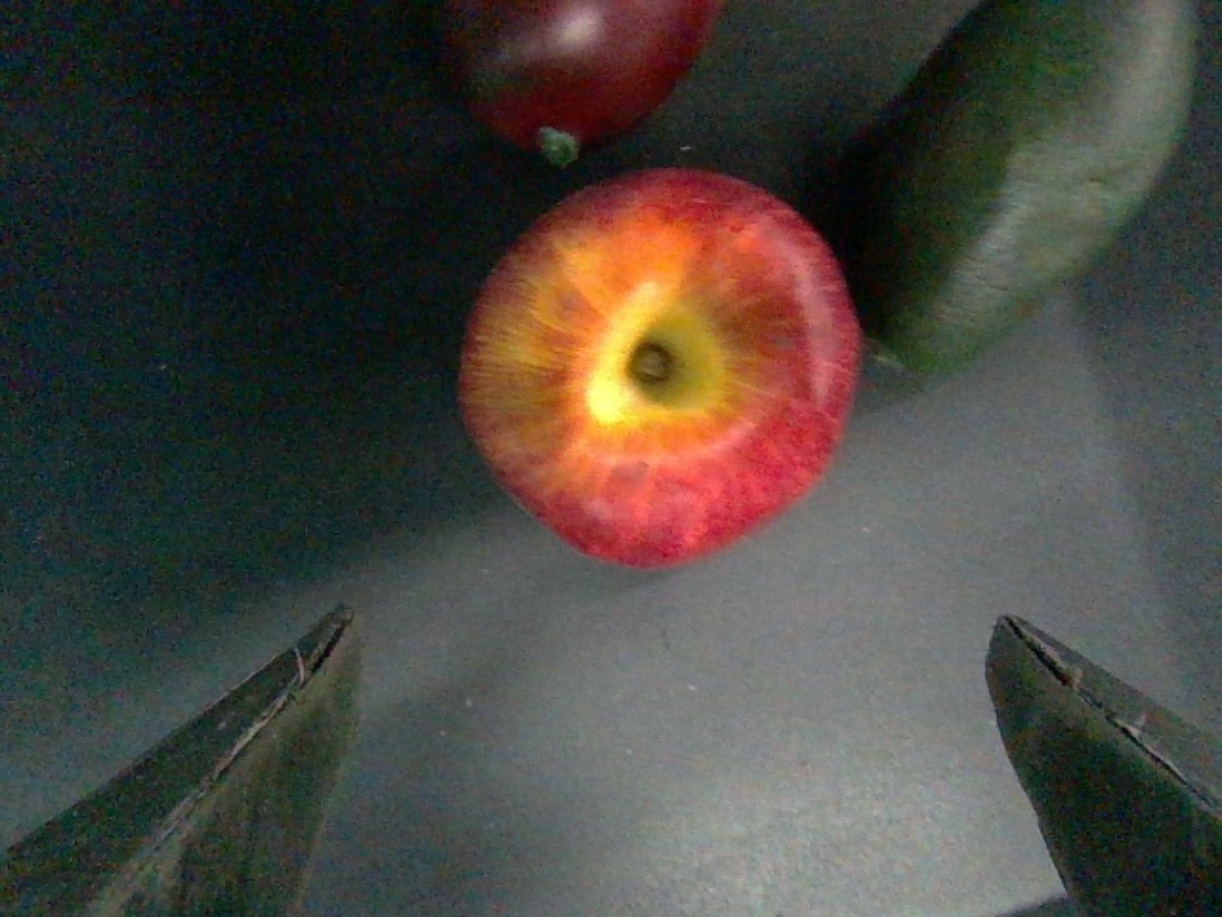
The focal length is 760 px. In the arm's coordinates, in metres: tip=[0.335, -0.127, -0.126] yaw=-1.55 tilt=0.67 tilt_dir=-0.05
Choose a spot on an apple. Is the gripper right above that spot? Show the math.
Apple: pixel (659, 371)
Spot straight below the gripper: (617, 607)
Gap right in the image ~ 0.001 m
Gap up in the image ~ 0.043 m
Image right, in the arm's axes = (cos(yaw), sin(yaw)) = (cos(-1.55), sin(-1.55)) = (0.021, -1.000)
Image up, in the arm's axes = (-sin(yaw), cos(yaw)) = (1.000, 0.021)
Move = gap right * image right + gap up * image up = 0.001 * (0.021, -1.000) + 0.043 * (1.000, 0.021) = (0.043, 0.000) m
New position = tip + move = (0.335, -0.127) + (0.043, 0.000) = (0.378, -0.127) m
Distance to move = sqrt(0.043**2 + 0.000**2) = 0.043 m
Lined up (within 0.02 m)? 0.043 >= 0.02, so no
